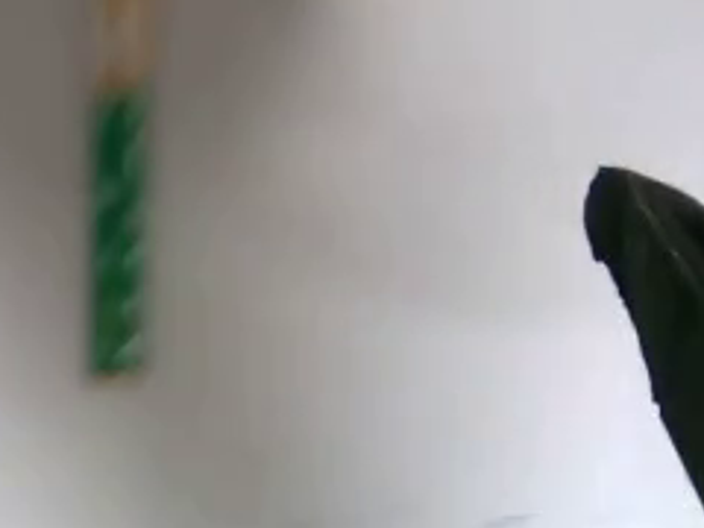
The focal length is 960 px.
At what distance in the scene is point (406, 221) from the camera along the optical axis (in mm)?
230

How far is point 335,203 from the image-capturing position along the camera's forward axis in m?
0.23

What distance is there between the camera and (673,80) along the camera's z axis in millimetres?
241

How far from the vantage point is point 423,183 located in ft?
0.75

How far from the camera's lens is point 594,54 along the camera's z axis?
0.774 feet

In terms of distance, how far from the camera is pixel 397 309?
0.23 metres

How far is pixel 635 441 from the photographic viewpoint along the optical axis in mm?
246

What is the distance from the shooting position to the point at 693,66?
9.44 inches
